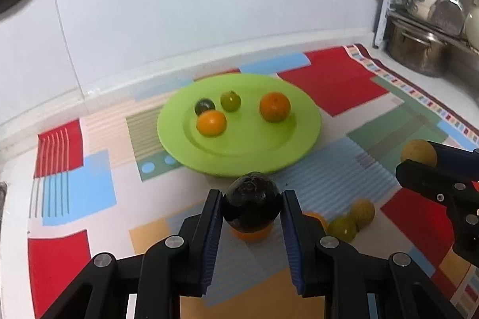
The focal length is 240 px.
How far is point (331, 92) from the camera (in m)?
0.403
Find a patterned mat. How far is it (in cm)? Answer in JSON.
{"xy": [95, 183], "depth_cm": 25.0}
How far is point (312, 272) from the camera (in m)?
0.067
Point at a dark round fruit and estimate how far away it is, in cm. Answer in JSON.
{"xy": [251, 202], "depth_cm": 10.4}
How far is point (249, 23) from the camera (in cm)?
41.1
